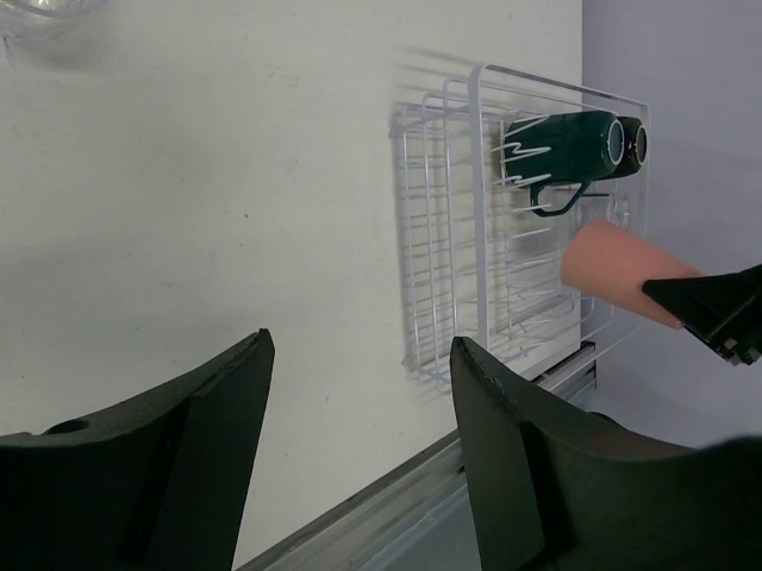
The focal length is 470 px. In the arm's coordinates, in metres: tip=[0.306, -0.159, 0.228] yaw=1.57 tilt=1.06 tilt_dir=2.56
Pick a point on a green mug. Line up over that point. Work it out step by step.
Green mug: pixel (569, 148)
Spot straight below the gripper: (138, 298)
Error right in the image ≈ 0.400 m
Error up in the image ≈ 0.148 m
Image right, in the arm's axes = (cos(yaw), sin(yaw)) = (cos(1.57), sin(1.57)) = (0.001, 1.000)
Image up, in the arm's axes = (-sin(yaw), cos(yaw)) = (-1.000, 0.001)
Move = error right × image right + error up × image up = 0.400 × (0.001, 1.000) + 0.148 × (-1.000, 0.001) = (-0.148, 0.400) m
Target = tip + move = (0.306, -0.159) + (-0.148, 0.400) = (0.158, 0.241) m
Distance to move = √((-0.148)² + 0.400²) = 0.427 m
Lined up to begin with (within 0.02 m)? 0.427 ≥ 0.02, so no
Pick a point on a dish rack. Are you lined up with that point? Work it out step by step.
Dish rack: pixel (480, 255)
Spot straight below the gripper: (138, 298)
Error right in the image ≈ 0.227 m
Error up in the image ≈ 0.031 m
Image right, in the arm's axes = (cos(yaw), sin(yaw)) = (cos(1.57), sin(1.57)) = (0.001, 1.000)
Image up, in the arm's axes = (-sin(yaw), cos(yaw)) = (-1.000, 0.001)
Move = error right × image right + error up × image up = 0.227 × (0.001, 1.000) + 0.031 × (-1.000, 0.001) = (-0.031, 0.227) m
Target = tip + move = (0.306, -0.159) + (-0.031, 0.227) = (0.275, 0.068) m
Distance to move = √((-0.031)² + 0.227²) = 0.229 m
Lined up (within 0.02 m)? 0.229 ≥ 0.02, so no
